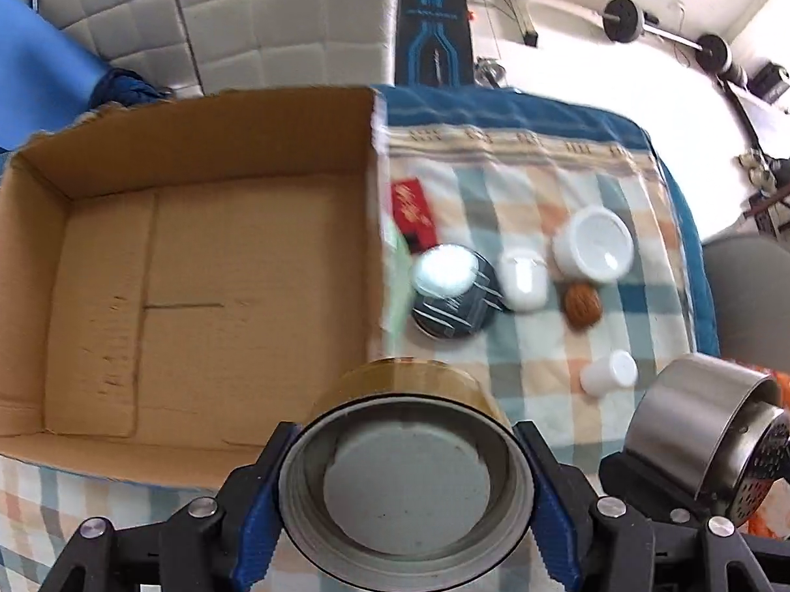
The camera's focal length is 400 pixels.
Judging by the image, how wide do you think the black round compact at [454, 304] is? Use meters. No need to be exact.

0.07 m

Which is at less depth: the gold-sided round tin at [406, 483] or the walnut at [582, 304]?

the gold-sided round tin

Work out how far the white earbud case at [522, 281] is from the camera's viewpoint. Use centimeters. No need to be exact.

32 cm

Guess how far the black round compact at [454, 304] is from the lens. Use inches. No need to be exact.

12 in

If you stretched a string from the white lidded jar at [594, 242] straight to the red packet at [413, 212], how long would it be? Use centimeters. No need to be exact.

16 cm

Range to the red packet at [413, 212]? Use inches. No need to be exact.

13 in

